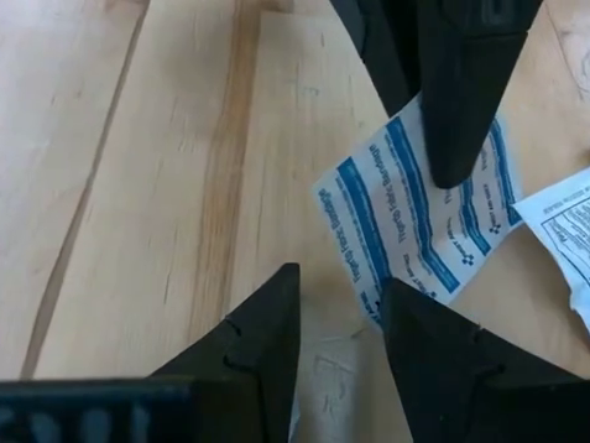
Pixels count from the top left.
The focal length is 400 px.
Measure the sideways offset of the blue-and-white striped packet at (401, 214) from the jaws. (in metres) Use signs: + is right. +0.013
